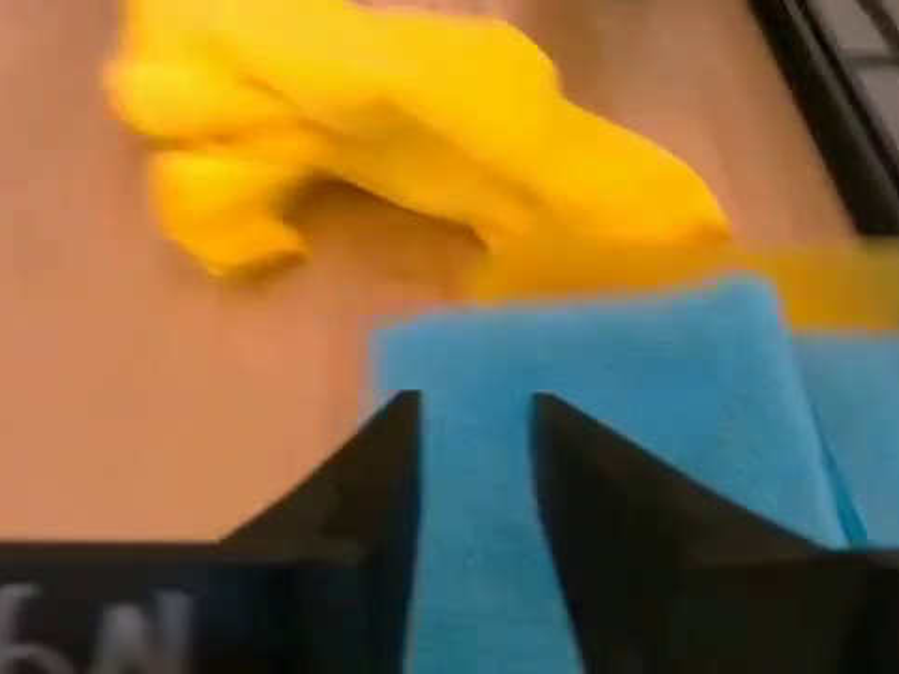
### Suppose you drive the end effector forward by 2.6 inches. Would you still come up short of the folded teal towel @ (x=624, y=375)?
no

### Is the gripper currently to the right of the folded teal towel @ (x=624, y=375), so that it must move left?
no

